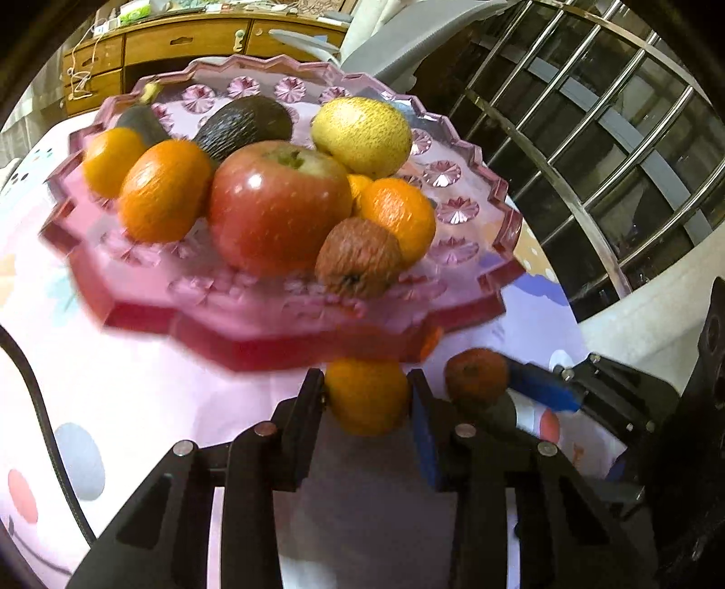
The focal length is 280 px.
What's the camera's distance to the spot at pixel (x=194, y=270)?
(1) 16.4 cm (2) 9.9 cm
(2)
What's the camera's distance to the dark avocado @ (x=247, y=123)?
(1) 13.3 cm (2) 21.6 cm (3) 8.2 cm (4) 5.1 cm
(1)
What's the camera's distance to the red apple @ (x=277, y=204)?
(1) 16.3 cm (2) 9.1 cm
(2)
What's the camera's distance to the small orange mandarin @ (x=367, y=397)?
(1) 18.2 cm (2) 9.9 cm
(2)
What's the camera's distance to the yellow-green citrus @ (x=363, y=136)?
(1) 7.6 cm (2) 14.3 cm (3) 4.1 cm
(2)
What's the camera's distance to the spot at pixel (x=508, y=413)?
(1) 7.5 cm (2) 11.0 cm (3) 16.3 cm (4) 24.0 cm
(3)
